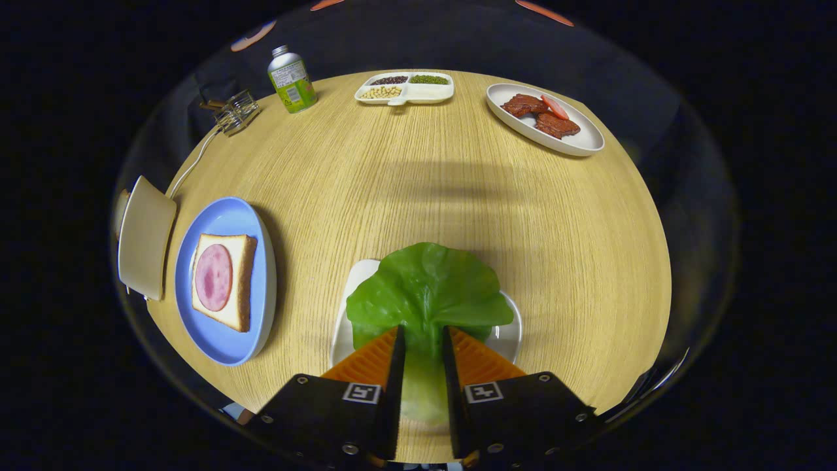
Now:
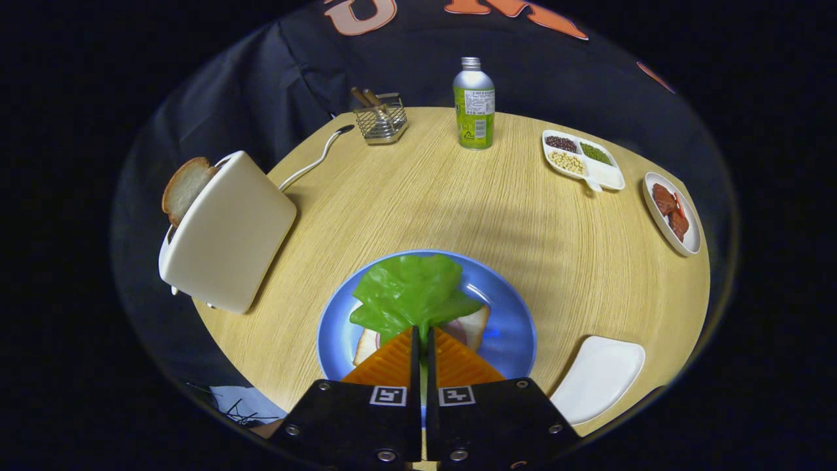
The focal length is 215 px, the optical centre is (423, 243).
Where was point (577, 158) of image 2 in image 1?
[397, 87]
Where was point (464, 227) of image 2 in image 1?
[260, 178]
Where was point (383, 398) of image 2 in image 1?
on the gripper
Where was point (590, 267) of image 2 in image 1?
[373, 179]
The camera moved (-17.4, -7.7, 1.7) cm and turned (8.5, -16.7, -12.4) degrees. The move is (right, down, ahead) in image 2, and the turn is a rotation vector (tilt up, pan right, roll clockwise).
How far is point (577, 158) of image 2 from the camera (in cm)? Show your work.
Same point in image 1: (397, 87)
Lens distortion: too large to triangulate
Depth by eye ≈ 27.4 cm
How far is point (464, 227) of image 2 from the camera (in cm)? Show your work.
Same point in image 1: (260, 178)
Lens distortion: too large to triangulate
Depth by eye ≈ 26.0 cm
